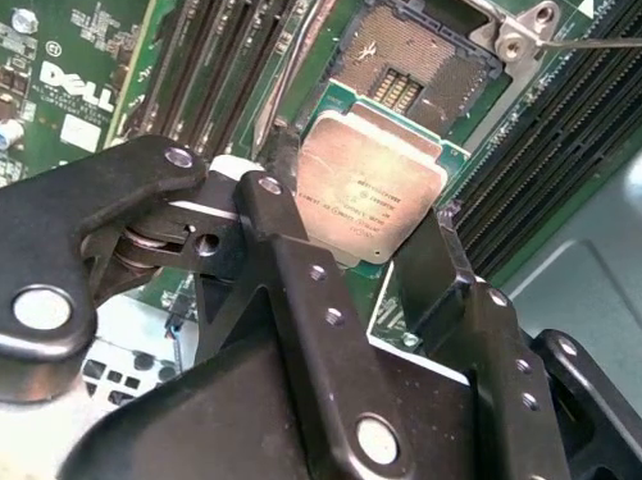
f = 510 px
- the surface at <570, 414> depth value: 10.5cm
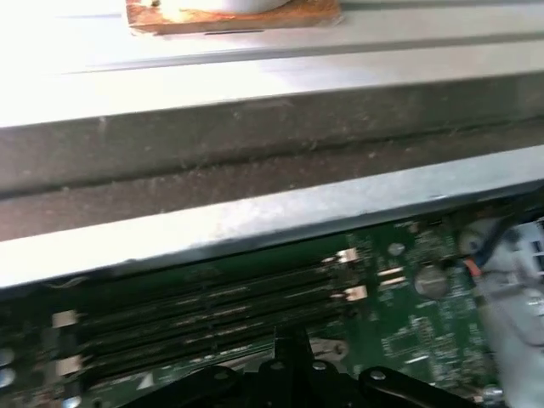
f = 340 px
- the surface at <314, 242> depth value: 20.0cm
